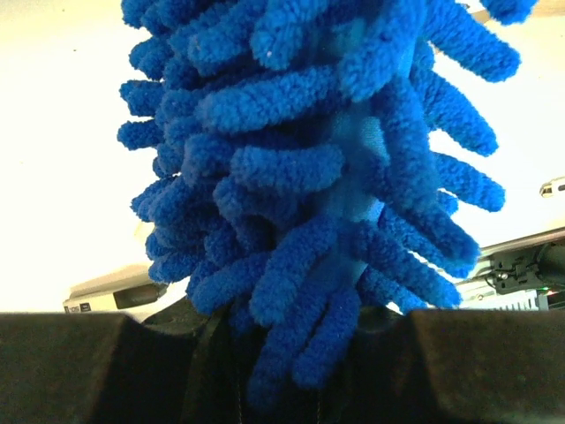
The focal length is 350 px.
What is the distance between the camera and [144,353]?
41 millimetres

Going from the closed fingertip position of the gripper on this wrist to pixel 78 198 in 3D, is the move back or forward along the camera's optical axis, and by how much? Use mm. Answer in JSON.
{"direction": "forward", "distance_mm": 347}

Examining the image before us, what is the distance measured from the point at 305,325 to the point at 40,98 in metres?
0.558

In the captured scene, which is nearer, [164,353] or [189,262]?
[164,353]

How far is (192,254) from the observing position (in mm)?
103

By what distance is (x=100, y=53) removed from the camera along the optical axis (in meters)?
0.481

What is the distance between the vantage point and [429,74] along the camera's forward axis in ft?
0.269

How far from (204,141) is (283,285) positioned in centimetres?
3.6

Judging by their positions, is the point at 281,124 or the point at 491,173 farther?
the point at 491,173

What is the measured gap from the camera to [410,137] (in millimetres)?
69

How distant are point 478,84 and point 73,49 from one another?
1.976 ft

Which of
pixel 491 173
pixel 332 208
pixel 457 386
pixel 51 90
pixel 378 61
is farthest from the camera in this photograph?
pixel 491 173

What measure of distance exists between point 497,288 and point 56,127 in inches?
28.55

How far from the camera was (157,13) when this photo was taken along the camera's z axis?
0.093 meters

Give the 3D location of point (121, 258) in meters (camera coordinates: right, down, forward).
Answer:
(-0.239, 0.069, 0.511)

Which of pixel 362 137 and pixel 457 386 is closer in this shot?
pixel 457 386

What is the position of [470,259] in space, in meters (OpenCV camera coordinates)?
(0.041, 0.010, 0.075)

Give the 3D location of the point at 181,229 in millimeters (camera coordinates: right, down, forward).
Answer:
(-29, 5, 98)

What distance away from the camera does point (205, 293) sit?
0.289 ft

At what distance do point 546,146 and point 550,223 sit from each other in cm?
13.0

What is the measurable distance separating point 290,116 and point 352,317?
45mm

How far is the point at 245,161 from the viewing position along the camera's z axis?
7.0 cm

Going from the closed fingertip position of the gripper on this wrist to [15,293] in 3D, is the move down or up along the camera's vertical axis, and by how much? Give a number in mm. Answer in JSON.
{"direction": "down", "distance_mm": 102}

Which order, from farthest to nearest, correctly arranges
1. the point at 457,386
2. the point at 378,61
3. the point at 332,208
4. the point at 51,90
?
the point at 51,90, the point at 332,208, the point at 378,61, the point at 457,386

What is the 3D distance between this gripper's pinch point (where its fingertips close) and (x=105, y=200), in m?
0.436

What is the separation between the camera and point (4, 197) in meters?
0.486

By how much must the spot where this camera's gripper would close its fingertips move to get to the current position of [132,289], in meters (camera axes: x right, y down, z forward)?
(-0.204, 0.089, 0.325)
